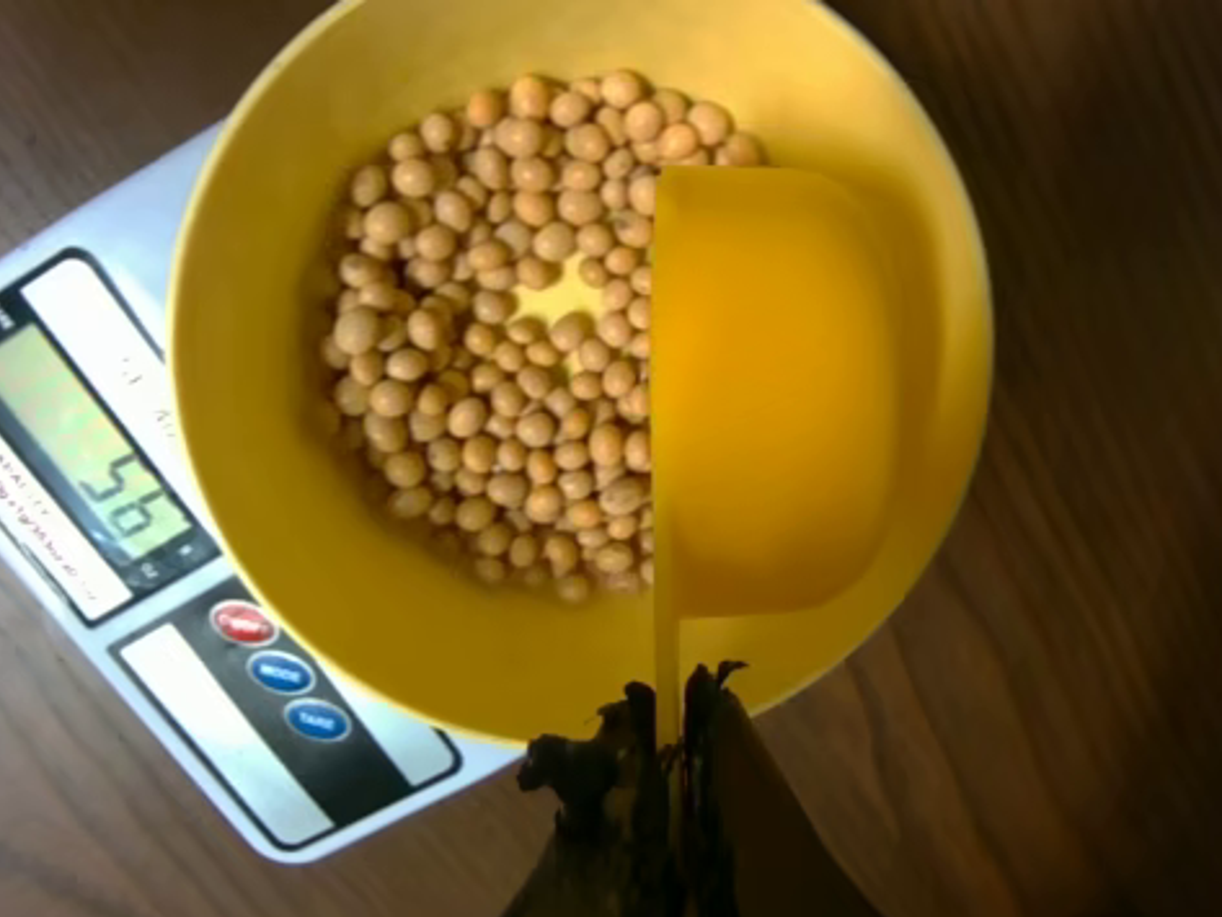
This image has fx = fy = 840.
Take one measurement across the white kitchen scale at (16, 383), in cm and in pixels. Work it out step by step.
Real size ≈ 15.5 cm
Edges: (30, 241), (330, 854)
Size in the image = sqrt((330 - 30)^2 + (854 - 241)^2) = 682 px
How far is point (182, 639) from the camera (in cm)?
19.1
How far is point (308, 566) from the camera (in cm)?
13.5
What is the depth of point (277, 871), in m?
0.226
